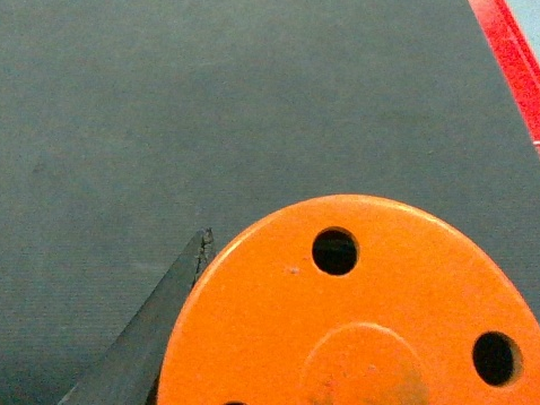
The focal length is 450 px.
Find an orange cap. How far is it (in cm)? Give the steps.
Pixel: (364, 316)
Endpoints: (186, 300), (523, 300)
Size in pixels = 523 - 186 = 337 px
Real size ≈ 4.7 cm
Depth = focal length × real size / size in pixels = 450 × 4.7 / 337 = 6.3 cm
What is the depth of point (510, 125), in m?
0.360
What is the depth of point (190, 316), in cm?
6.3
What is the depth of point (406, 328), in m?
0.063
